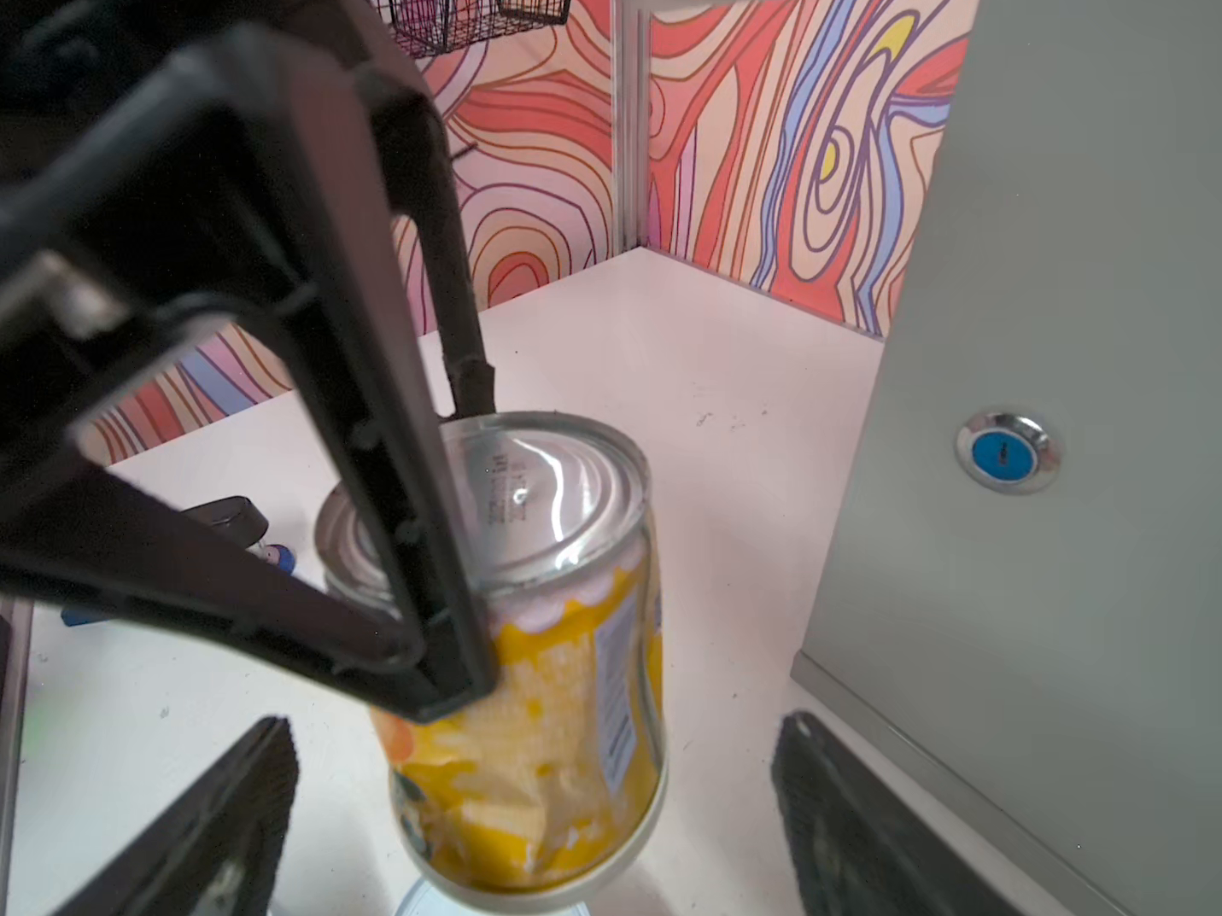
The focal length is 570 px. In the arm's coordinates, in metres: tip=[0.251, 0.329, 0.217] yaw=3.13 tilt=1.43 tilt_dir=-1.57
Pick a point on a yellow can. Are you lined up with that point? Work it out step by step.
Yellow can: at (547, 707)
Spot straight below the gripper: (527, 743)
Offset right in the picture ≈ 0.004 m
Offset up in the picture ≈ 0.002 m
Picture right, in the arm's axes = (cos(yaw), sin(yaw)) = (cos(3.13), sin(3.13)) = (-1.000, 0.012)
Picture up, in the arm's axes = (-sin(yaw), cos(yaw)) = (-0.012, -1.000)
Move = offset right × picture right + offset up × picture up = 0.004 × (-1.000, 0.012) + 0.002 × (-0.012, -1.000) = (-0.004, -0.002) m
Target = tip + move = (0.251, 0.329) + (-0.004, -0.002) = (0.247, 0.327) m
Length of the move = √((-0.004)² + (-0.002)²) = 0.004 m
Lined up (within 0.02 m)? 0.004 < 0.02, so yes
